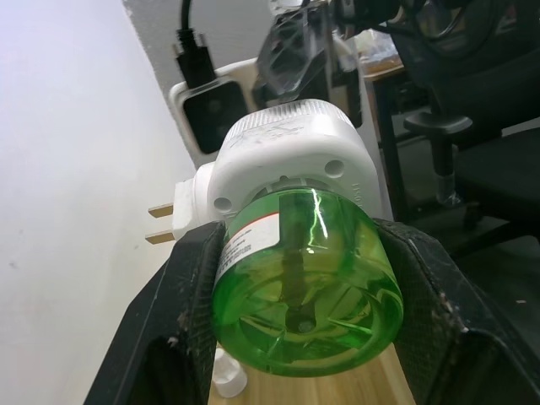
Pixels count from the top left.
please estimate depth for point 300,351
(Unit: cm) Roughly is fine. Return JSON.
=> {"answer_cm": 8}
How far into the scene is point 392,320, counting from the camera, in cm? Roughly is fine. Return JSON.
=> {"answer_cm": 7}
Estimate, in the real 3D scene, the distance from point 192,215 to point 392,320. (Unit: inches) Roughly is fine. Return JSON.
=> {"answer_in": 4}
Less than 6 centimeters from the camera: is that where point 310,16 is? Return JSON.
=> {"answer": false}
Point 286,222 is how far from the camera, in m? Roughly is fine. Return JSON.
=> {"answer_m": 0.07}
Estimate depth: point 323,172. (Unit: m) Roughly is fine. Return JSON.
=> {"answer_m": 0.10}
